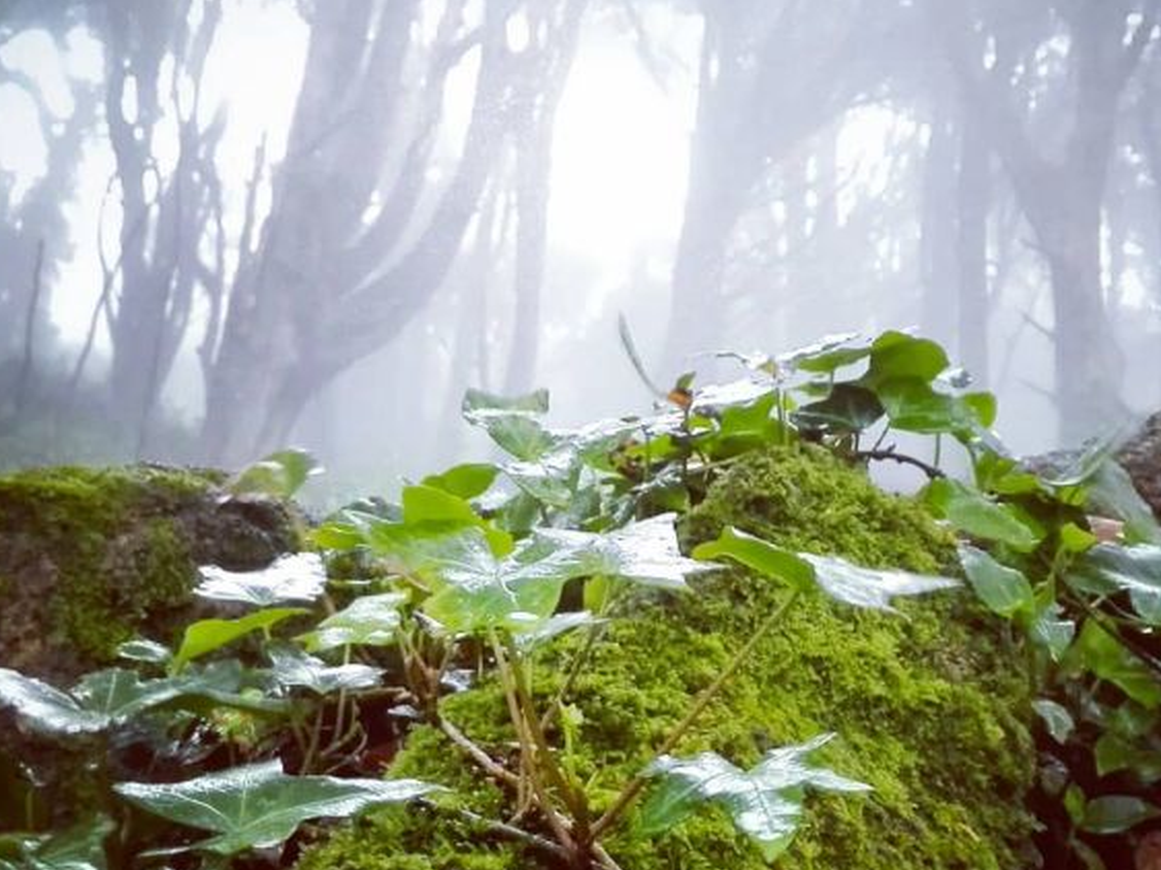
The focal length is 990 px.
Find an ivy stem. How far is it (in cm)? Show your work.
Pixel: (691, 716)
Opposite edges: (592, 838), (794, 590)
Size in the image = √((794 - 592)² + (838 - 590)²) = 320 px
Actual size ≈ 6.9 cm
Depth = focal length · actual size / size in the image = 990 · 6.9 / 320 = 21.3 cm
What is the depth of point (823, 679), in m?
0.33
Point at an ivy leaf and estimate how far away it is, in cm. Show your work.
Pixel: (264, 802)
Opposite edges: (120, 794), (438, 790)
Size in the image = √((438 - 120)² + (794 - 790)²) = 318 px
Actual size ≈ 6.6 cm
Depth = focal length · actual size / size in the image = 990 · 6.6 / 318 = 20.5 cm
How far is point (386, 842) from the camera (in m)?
0.23
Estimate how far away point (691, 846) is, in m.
0.24
